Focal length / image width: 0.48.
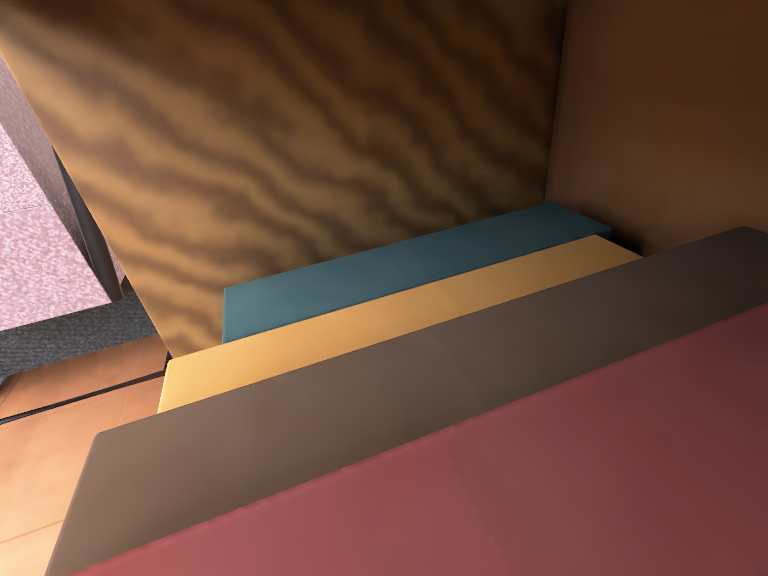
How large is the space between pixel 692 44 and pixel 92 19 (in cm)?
26.2

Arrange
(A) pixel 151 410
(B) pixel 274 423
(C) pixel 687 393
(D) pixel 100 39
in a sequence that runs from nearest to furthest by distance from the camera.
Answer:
1. (C) pixel 687 393
2. (B) pixel 274 423
3. (D) pixel 100 39
4. (A) pixel 151 410

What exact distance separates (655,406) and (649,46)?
0.669ft

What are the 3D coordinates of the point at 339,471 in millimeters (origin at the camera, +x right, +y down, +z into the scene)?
(-7, 30, 63)

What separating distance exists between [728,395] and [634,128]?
192mm

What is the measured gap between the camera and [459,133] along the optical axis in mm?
242

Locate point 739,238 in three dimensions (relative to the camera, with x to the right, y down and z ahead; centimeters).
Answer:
(12.8, -1.8, 13.7)

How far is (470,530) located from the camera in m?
0.053

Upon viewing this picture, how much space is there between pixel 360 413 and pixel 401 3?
0.678 feet

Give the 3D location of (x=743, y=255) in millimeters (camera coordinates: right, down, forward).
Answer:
(120, -11, 128)

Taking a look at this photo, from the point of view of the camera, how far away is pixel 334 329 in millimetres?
158

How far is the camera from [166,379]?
5.71 inches

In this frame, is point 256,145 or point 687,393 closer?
point 687,393

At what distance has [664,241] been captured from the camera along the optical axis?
0.209 m

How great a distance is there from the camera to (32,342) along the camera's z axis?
119.4 cm

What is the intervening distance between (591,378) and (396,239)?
0.661 feet

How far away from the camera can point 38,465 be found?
1.014 meters

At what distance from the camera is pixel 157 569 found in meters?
0.053

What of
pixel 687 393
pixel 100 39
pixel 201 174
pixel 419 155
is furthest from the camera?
pixel 419 155

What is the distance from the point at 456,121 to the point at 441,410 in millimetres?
201

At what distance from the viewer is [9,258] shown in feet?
2.430

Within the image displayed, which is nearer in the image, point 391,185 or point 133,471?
point 133,471

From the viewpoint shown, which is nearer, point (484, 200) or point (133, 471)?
point (133, 471)
